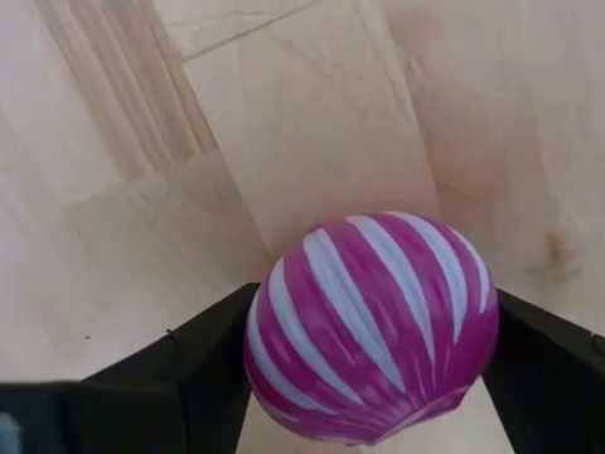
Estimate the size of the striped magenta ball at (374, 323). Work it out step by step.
Real size ≈ 4.9 cm
Edges: (249, 378), (489, 273)
Apparent size = √((489 − 249)² + (378 − 273)²) = 262 px
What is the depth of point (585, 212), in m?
0.105
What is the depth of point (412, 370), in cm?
6.6
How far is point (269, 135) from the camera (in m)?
0.099
